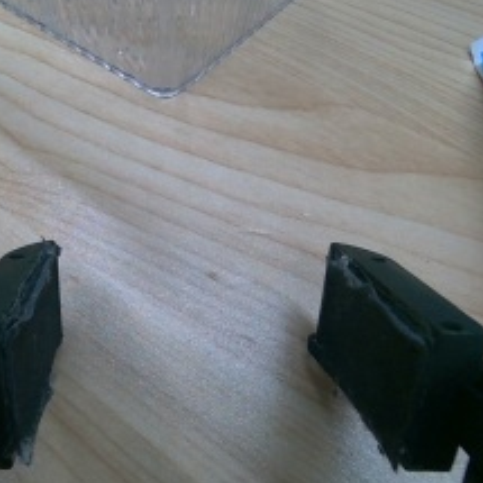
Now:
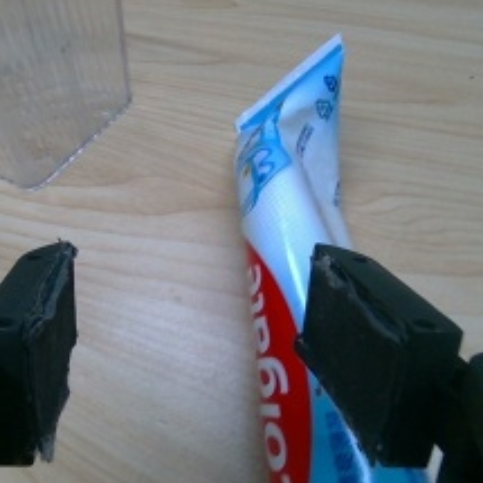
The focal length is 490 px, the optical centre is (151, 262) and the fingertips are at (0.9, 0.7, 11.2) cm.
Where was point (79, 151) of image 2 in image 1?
[232, 49]
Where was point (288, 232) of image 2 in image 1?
out of view
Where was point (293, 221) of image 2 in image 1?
out of view
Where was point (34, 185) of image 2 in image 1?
[165, 89]
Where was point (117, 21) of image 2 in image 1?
out of view
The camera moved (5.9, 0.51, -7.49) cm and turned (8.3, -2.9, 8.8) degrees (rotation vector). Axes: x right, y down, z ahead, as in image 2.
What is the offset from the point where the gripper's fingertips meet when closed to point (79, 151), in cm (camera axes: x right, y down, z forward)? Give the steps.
Same point in image 1: (232, 49)
Lens distortion: small
Corrected for the turn = (232, 49) rotated by (-8.3, 2.9, -8.8) degrees = (226, 116)
Disparity in x = 226 - 79 = 147 px
Pixels from centre = 226 - 151 = 75 px
Depth = (focal length * move right - pixels from centre * move ahead) / disparity = (490 * 5.9 - 75 * (-7.49)) / 147 = (2891 - (-561.75)) / 147 = 3452.75 / 147 = 23.5 cm
Right of the camera = (x - centre x) * depth / focal length = (79 - 151) * 23.5 / 490 = -3.5 cm
Down from the camera = (y - centre y) * depth / focal length = (151 - 262) * 23.5 / 490 = -5.3 cm
Offset = (right, down, depth) - fingertips = (-3.5, -5.3, 23.5) - (0.9, 0.7, 11.2) = (-4.4, -6.0, 12.3) cm
Would the fingertips close on that exact spot? no
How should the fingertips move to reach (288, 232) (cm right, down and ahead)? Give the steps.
Same point in image 1: out of view, so can't triangulate
Depth: about 14.5 cm
Right of the camera = (x - centre x) * depth / focal length = (288 - 151) * 14.5 / 490 = 4.1 cm
Down from the camera = (y - centre y) * depth / focal length = (232 - 262) * 14.5 / 490 = -0.9 cm
Offset = (right, down, depth) - fingertips = (4.1, -0.9, 14.5) - (0.9, 0.7, 11.2) = (3.2, -1.6, 3.3) cm
Would the fingertips close on that exact spot? no
